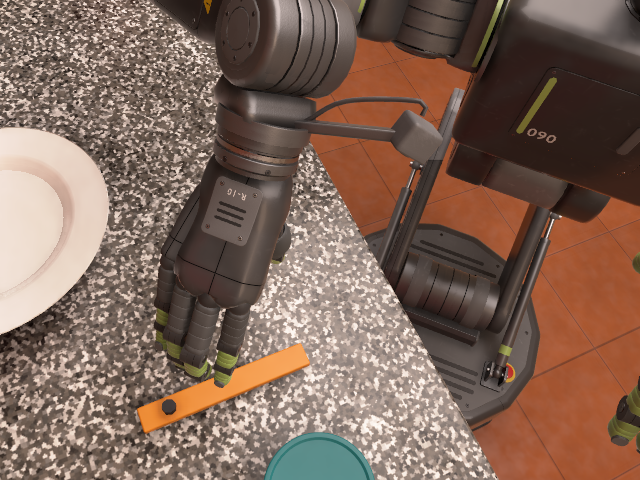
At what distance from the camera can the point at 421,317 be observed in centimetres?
134.4

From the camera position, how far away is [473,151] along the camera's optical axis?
2.971 feet

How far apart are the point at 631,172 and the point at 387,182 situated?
1.178 m

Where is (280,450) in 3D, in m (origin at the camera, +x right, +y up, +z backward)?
(-0.037, -0.196, -0.550)

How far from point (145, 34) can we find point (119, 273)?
39.6 centimetres

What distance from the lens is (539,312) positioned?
5.618 ft

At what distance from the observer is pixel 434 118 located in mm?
2061

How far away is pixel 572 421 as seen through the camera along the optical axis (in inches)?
61.25

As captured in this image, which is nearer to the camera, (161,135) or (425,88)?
(161,135)

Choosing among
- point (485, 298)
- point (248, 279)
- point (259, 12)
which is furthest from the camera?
point (485, 298)

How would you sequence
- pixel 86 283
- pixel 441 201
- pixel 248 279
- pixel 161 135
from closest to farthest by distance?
1. pixel 248 279
2. pixel 86 283
3. pixel 161 135
4. pixel 441 201

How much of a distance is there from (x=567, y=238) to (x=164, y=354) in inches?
61.26

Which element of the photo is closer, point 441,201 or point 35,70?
point 35,70

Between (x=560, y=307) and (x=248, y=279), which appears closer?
(x=248, y=279)

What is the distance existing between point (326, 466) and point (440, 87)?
1.819 metres

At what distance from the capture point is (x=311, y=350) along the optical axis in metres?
0.649

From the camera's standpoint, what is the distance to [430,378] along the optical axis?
647 millimetres

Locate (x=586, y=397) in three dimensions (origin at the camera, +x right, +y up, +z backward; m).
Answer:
(0.718, -0.424, -1.594)

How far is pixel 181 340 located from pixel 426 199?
95.3 centimetres

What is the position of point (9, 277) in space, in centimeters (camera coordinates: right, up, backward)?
(-31.1, -3.8, -59.3)

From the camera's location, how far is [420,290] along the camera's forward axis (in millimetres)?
1308

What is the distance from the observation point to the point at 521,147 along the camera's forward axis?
76.9cm

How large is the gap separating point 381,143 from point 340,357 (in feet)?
4.638
